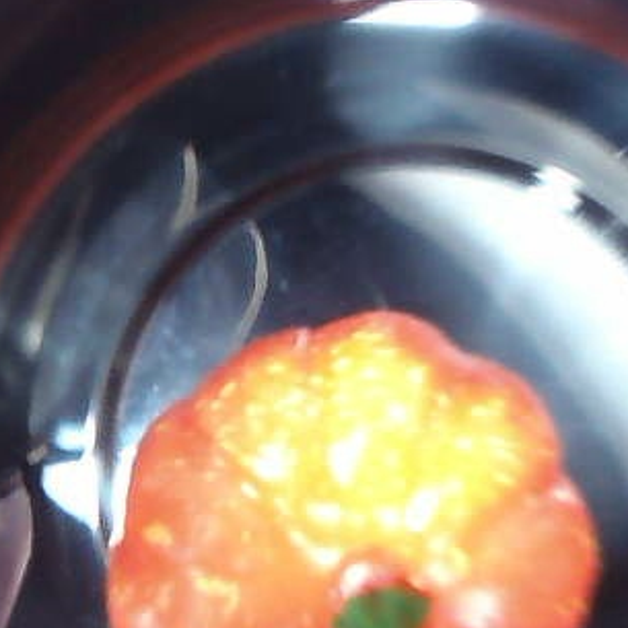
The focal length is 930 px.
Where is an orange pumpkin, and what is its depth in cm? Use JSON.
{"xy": [353, 524], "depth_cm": 13.3}
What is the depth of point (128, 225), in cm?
19.5
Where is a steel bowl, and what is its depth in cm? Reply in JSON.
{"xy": [546, 68], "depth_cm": 19.1}
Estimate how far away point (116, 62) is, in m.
0.168
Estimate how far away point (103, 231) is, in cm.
19.0
